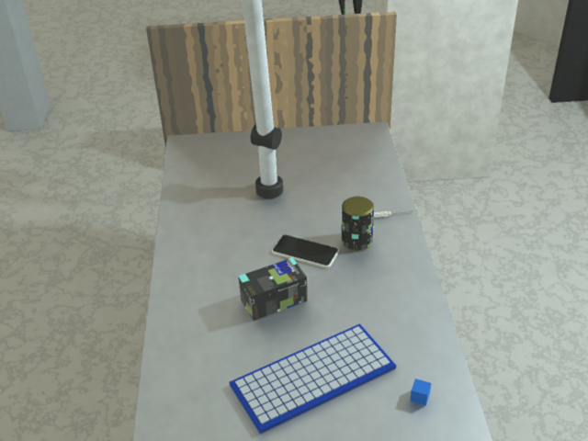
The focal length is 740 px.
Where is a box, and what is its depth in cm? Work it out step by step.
Pixel: (273, 288)
Endpoints: (240, 300), (306, 277)
Size in the image = √((306 − 240)² + (300 − 277)²) = 70 px
Actual size ≈ 15.0 cm
Distance from the camera = focal length × actual size / size in the image = 740 × 15.0 / 70 = 158.6 cm
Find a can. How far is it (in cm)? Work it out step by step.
Pixel: (357, 223)
Endpoints: (357, 197), (357, 250)
Size in the image = 250 − 197 = 53 px
Actual size ≈ 12.5 cm
Distance from the camera = focal length × actual size / size in the image = 740 × 12.5 / 53 = 174.5 cm
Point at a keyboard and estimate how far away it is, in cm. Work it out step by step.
Pixel: (310, 377)
Endpoints: (243, 408), (377, 344)
Size in the image = √((377 − 243)² + (408 − 344)²) = 148 px
Actual size ≈ 29.8 cm
Distance from the camera = focal length × actual size / size in the image = 740 × 29.8 / 148 = 149.0 cm
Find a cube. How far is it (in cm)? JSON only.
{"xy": [420, 391], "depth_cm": 137.7}
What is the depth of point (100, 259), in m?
2.755
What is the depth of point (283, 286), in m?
1.555
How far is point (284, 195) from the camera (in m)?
1.924
